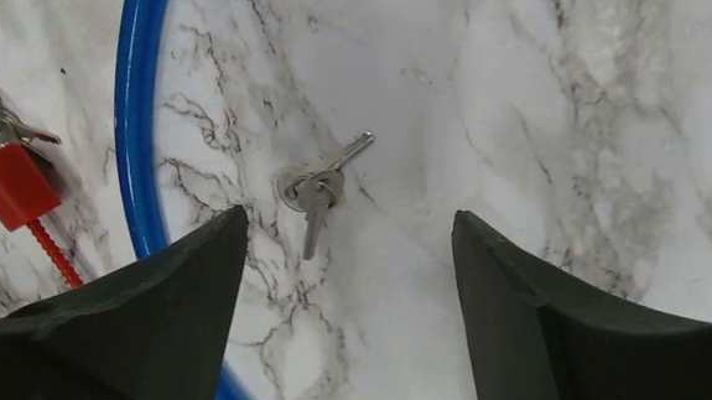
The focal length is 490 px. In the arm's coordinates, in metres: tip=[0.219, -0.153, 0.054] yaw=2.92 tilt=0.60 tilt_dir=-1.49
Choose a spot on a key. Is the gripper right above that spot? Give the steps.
Key: at (320, 193)
Spot straight below the gripper: (376, 178)
Gap right in the image ≈ -0.023 m
Gap up in the image ≈ -0.007 m
Image right, in the arm's axes = (cos(yaw), sin(yaw)) = (cos(2.92), sin(2.92)) = (-0.976, 0.220)
Image up, in the arm's axes = (-sin(yaw), cos(yaw)) = (-0.220, -0.976)
Move = gap right × image right + gap up × image up = -0.023 × (-0.976, 0.220) + (-0.007) × (-0.220, -0.976) = (0.024, 0.002) m
Goal = tip + move = (0.219, -0.153) + (0.024, 0.002) = (0.243, -0.151) m
Distance to move = √(0.024² + 0.002²) = 0.024 m
Lined up (within 0.02 m)? 0.024 ≥ 0.02, so no
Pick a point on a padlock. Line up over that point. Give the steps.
Padlock: at (9, 178)
Spot straight below the gripper: (376, 178)
Gap right in the image ≈ -0.143 m
Gap up in the image ≈ 0.001 m
Image right, in the arm's axes = (cos(yaw), sin(yaw)) = (cos(2.92), sin(2.92)) = (-0.976, 0.220)
Image up, in the arm's axes = (-sin(yaw), cos(yaw)) = (-0.220, -0.976)
Move = gap right × image right + gap up × image up = -0.143 × (-0.976, 0.220) + 0.001 × (-0.220, -0.976) = (0.139, -0.032) m
Goal = tip + move = (0.219, -0.153) + (0.139, -0.032) = (0.358, -0.185) m
Distance to move = √(0.139² + (-0.032)²) = 0.143 m
Already lined up (within 0.02 m)? 0.143 ≥ 0.02, so no
